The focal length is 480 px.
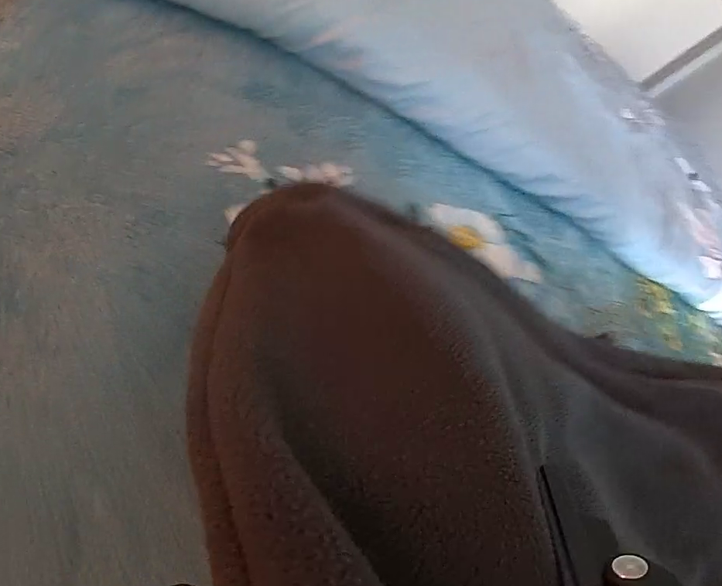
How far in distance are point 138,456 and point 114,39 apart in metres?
0.235

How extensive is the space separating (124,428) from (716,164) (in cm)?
304.3

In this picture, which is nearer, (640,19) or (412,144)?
(412,144)

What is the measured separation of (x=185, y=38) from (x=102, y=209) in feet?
0.485

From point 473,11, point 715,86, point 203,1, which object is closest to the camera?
point 203,1

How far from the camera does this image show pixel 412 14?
348mm

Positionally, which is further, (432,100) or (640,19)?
(640,19)

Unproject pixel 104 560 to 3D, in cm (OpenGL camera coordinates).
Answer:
(-8.7, -7.9, -11.8)

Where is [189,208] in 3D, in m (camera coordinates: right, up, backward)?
(-0.080, 0.040, -0.207)

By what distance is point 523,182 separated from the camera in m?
0.377

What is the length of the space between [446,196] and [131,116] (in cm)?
21.3

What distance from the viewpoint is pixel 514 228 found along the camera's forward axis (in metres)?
0.354

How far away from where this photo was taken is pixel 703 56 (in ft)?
7.829

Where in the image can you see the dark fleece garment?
(429, 425)

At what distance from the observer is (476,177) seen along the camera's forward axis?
0.364 m

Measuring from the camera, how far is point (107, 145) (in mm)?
197

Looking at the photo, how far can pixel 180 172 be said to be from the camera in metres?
0.214

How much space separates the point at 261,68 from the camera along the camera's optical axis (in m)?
0.285
